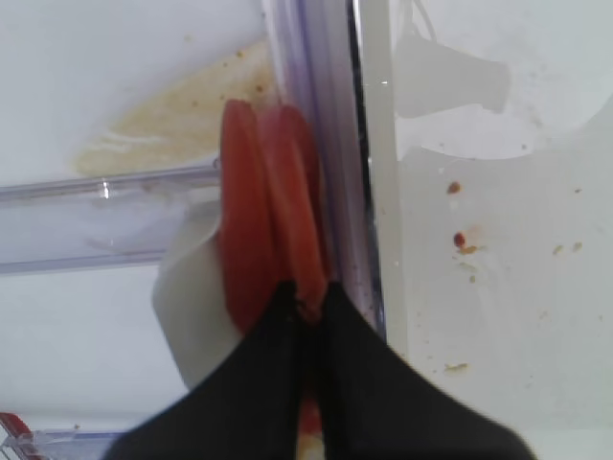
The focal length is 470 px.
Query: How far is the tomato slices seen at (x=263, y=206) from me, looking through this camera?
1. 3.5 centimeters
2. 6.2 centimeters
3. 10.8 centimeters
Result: 3.
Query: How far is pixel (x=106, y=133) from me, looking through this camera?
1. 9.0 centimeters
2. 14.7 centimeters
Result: 2.
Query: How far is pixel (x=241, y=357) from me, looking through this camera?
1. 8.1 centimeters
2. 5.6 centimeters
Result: 1.
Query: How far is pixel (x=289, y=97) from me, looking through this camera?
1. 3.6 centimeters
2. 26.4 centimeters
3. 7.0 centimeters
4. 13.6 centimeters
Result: 4.
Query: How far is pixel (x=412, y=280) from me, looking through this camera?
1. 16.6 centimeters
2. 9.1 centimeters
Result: 1.
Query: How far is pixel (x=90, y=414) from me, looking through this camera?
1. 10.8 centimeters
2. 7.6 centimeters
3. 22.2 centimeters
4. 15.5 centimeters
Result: 3.
